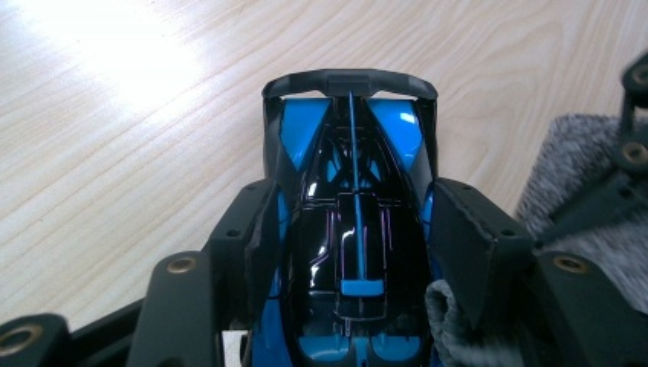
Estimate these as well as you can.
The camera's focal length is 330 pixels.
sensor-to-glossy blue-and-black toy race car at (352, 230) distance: 86 millimeters.
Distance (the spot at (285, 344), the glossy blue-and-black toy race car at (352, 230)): 32 millimeters.
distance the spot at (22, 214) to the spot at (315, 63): 155 millimeters.
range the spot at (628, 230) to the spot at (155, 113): 192 millimeters.
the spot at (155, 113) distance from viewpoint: 167 millimeters.
